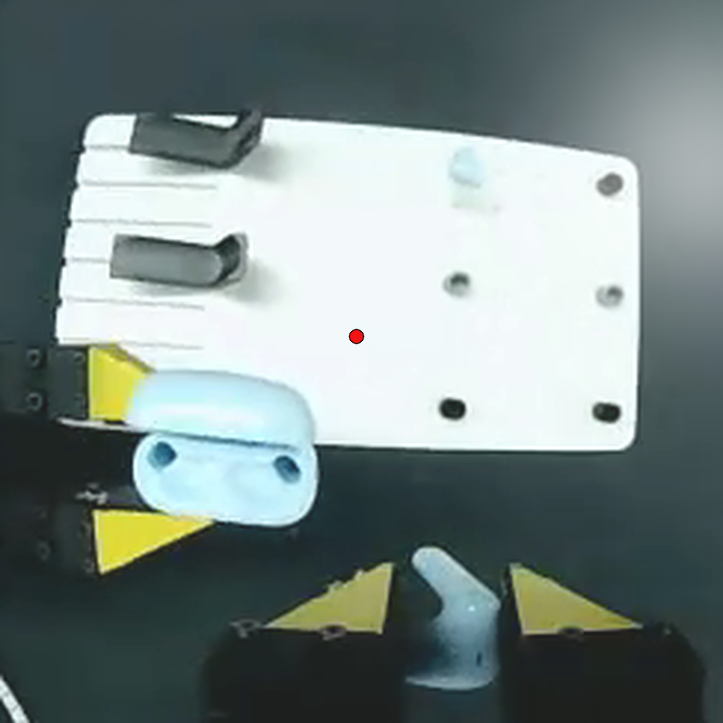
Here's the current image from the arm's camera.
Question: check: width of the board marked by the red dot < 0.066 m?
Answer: No.

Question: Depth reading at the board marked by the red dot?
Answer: Around 0.295 m.

